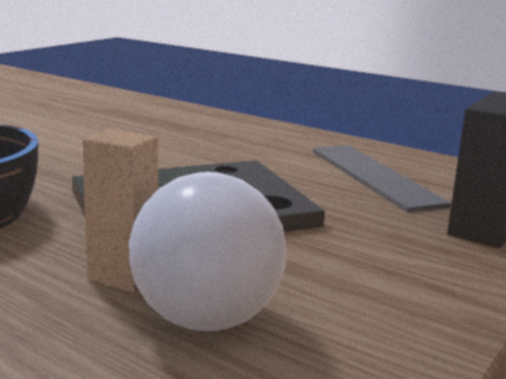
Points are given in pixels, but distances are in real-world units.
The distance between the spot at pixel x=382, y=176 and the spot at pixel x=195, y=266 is 10.2 inches.
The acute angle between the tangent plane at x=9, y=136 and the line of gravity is 2 deg.
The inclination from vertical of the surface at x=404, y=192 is 90 deg.
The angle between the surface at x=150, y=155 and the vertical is 0 deg.
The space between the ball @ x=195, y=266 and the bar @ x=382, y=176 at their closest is 5.9 inches.
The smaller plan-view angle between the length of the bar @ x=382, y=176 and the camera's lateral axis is 68 deg.
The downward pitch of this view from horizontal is 20 deg.
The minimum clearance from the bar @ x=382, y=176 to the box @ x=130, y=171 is 6.9 inches.
